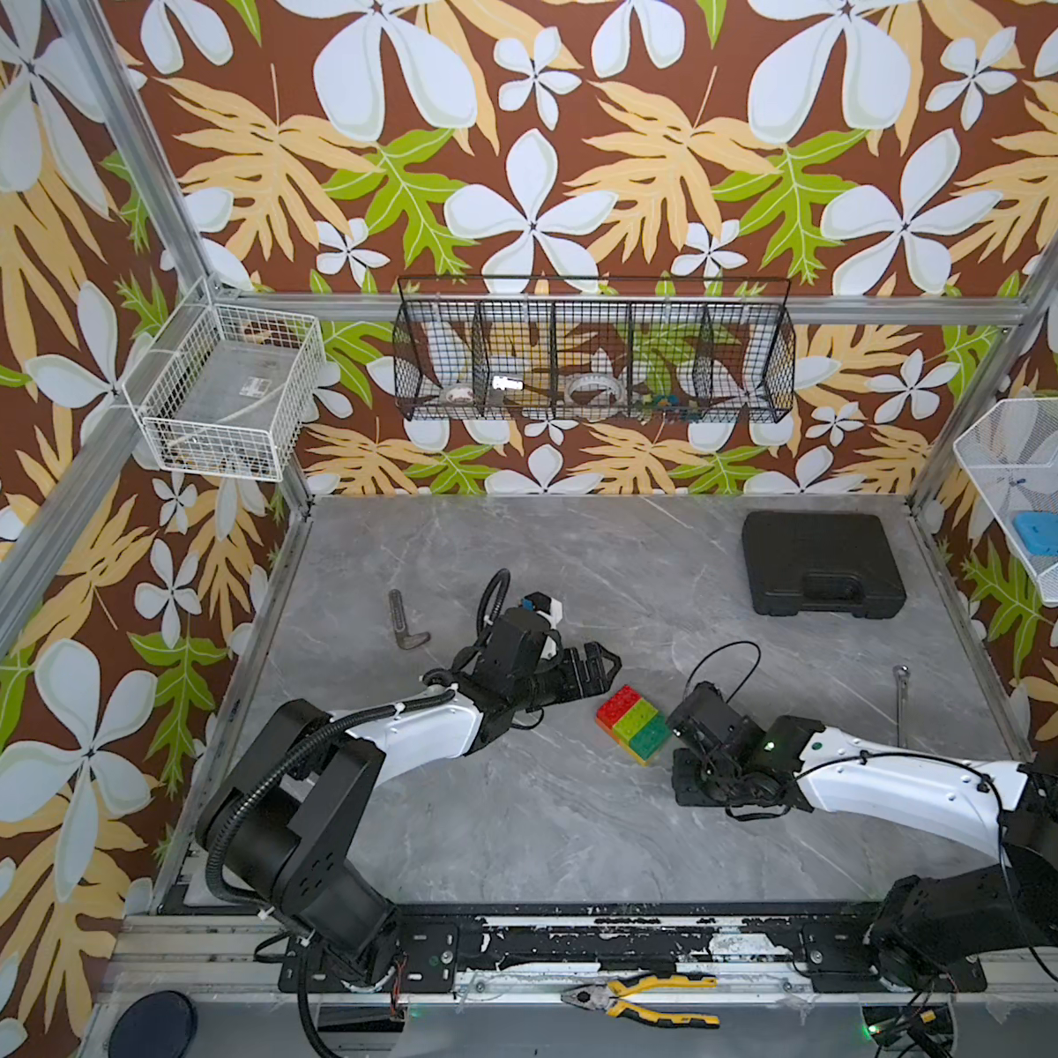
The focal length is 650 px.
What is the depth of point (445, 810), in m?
0.868
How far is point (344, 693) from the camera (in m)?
0.977
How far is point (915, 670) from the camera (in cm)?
101.1
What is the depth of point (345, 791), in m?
0.459
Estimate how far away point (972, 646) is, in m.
1.082
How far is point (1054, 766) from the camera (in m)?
0.466
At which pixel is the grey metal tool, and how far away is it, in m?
(406, 640), 1.026 m
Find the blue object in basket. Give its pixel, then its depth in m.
(1046, 533), 0.818 m
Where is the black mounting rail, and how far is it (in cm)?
(797, 946), 77.0 cm
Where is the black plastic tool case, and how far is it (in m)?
(854, 569), 1.048 m
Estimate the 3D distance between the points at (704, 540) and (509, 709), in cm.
59.8
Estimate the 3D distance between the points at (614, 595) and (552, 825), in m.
0.391
